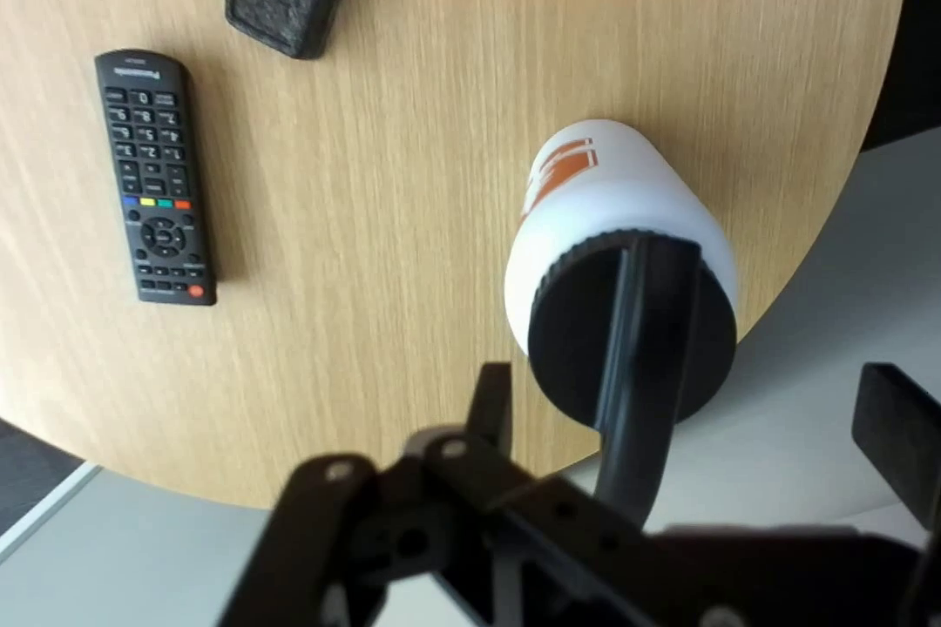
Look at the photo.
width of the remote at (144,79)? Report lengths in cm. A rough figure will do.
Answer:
5 centimetres.
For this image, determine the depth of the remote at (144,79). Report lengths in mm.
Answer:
370 millimetres.
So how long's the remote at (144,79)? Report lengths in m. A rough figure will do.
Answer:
0.15 metres.
